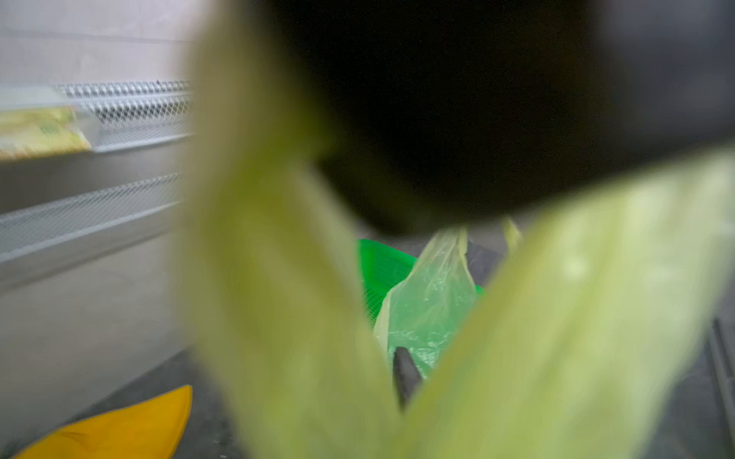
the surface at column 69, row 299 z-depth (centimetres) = 37.0
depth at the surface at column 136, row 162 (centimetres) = 38.2
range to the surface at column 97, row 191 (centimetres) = 35.5
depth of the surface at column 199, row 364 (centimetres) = 46.0
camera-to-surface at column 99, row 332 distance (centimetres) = 40.3
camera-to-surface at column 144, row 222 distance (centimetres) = 41.1
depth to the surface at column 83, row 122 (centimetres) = 26.1
